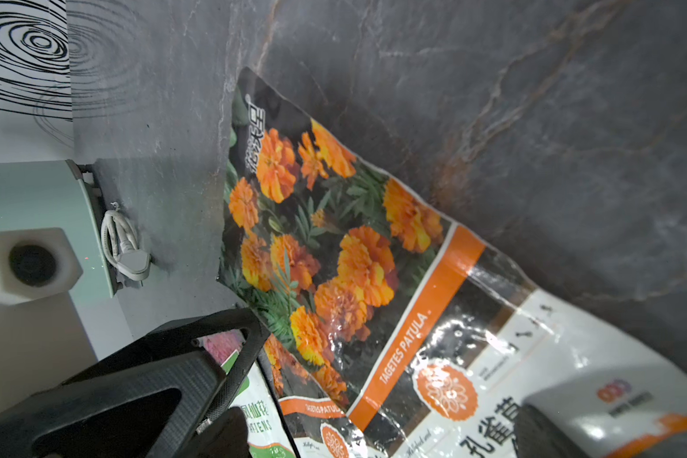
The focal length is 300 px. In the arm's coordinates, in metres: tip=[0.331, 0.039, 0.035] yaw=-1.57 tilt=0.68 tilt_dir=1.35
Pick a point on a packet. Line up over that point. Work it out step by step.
Packet: pixel (428, 338)
Where the gripper would land: (418, 384)
Gap right in the picture ≈ 0.003 m
Gap up in the picture ≈ 0.020 m
Picture right, in the arm's axes = (cos(yaw), sin(yaw)) = (cos(-1.57), sin(-1.57)) = (0.001, -1.000)
Picture up, in the arm's axes = (-sin(yaw), cos(yaw)) = (1.000, 0.001)
Move = gap right * picture right + gap up * picture up = 0.003 * (0.001, -1.000) + 0.020 * (1.000, 0.001) = (0.020, -0.003) m
Goal = tip + move = (0.331, 0.039) + (0.020, -0.003) = (0.351, 0.036) m
Length of the move = sqrt(0.020^2 + (-0.003)^2) = 0.02022 m
Already lined up (within 0.02 m)? 0.02022 >= 0.02, so no
